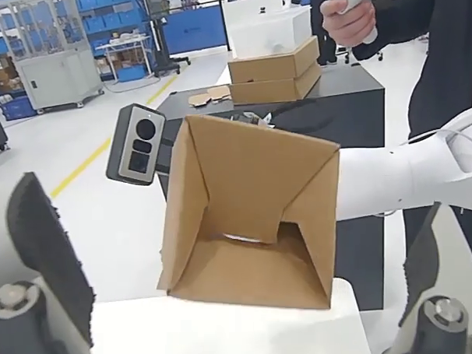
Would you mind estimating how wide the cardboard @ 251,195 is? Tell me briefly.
Best guess: 3.2 inches.
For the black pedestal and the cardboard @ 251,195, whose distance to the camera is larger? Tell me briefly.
Farther: the black pedestal
